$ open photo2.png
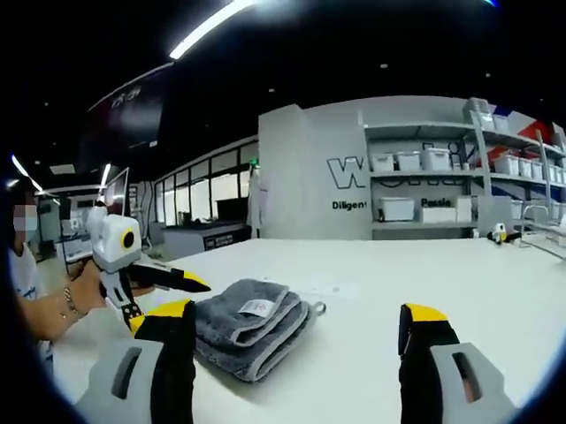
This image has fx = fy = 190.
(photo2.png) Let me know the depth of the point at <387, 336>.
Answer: 0.22m
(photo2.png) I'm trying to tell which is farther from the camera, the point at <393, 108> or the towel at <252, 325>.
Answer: the point at <393, 108>
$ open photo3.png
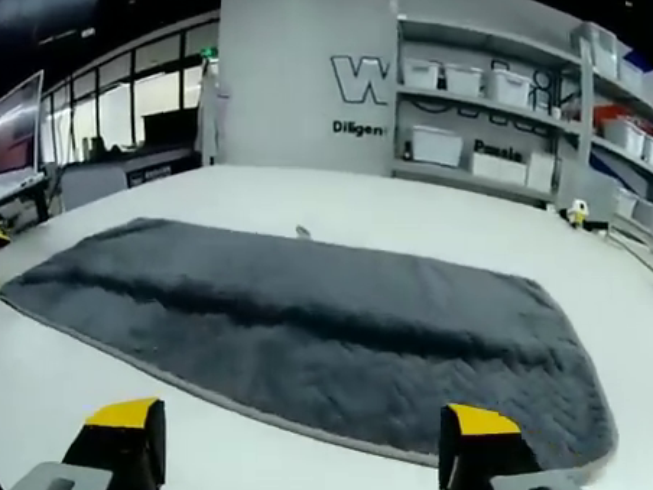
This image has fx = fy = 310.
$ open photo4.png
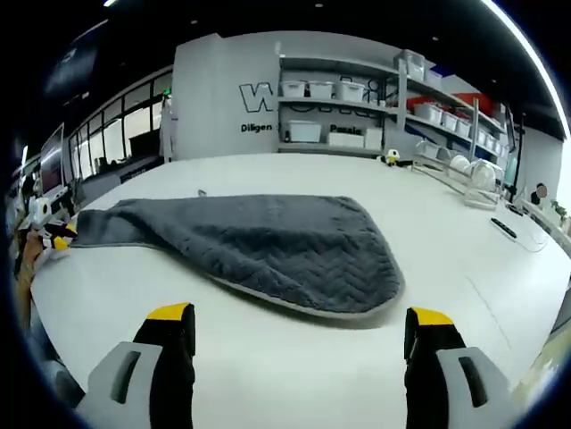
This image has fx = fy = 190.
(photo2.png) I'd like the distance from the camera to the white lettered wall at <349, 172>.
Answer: 2.53m
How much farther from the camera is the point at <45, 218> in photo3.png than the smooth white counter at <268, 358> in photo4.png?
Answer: 0.44m
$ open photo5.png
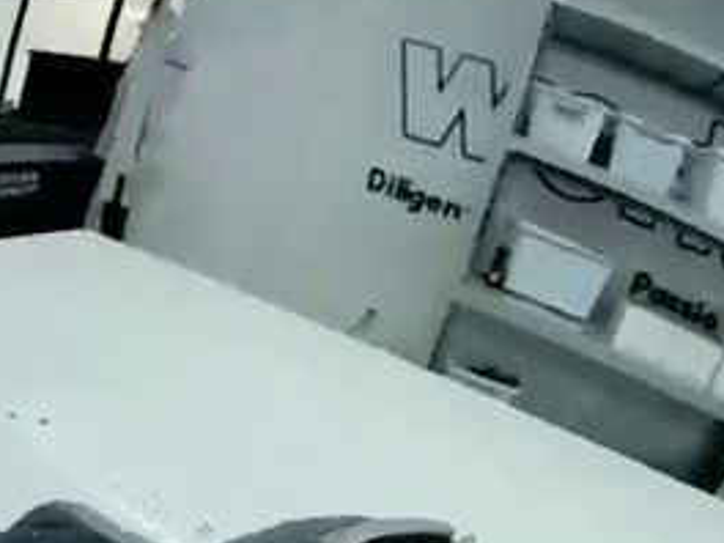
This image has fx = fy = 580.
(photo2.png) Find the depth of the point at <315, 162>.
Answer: 2.71m
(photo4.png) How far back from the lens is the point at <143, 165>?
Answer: 1.85m
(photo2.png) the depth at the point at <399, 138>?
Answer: 2.09m
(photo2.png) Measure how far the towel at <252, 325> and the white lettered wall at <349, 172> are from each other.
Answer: 2.61m
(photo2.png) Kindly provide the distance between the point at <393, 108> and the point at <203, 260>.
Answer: 2.98m
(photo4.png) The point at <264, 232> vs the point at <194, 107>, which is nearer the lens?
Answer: the point at <264, 232>
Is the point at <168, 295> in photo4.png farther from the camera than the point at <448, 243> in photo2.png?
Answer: no
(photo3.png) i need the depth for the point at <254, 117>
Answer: 2.70m
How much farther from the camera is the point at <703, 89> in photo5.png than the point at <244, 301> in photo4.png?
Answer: 1.88m
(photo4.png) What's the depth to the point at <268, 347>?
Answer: 0.14m
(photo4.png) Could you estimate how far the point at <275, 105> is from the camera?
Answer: 2.29m
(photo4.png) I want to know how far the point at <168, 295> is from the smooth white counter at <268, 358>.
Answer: 0.14m
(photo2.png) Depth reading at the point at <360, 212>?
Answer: 2.51m
